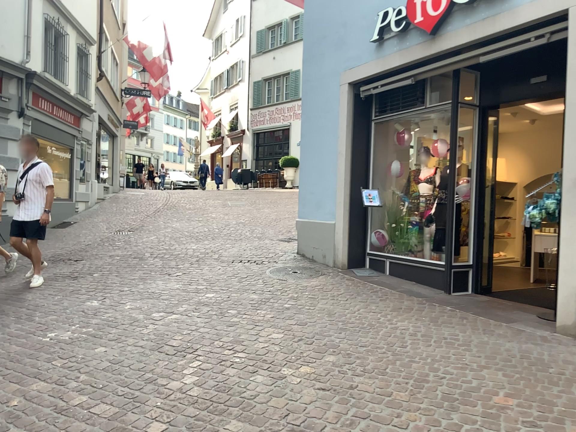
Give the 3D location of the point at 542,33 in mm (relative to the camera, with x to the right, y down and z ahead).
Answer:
(2243, -1580, 4145)

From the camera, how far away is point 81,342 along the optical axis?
154 inches

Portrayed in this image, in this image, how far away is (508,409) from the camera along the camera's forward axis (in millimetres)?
2592

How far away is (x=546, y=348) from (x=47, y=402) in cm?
343

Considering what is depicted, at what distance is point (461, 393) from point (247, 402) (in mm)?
1248

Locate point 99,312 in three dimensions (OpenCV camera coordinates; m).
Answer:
(-1.82, 0.96, 4.74)

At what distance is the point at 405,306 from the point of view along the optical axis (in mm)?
4855

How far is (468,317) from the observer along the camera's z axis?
4.45 metres

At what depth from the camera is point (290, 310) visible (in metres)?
4.65

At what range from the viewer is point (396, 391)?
9.35 feet

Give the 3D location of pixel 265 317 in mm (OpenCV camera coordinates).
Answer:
(-165, 937, 4438)

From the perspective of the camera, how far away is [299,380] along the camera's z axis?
3037mm

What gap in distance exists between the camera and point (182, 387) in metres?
3.00

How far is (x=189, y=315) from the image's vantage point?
455cm
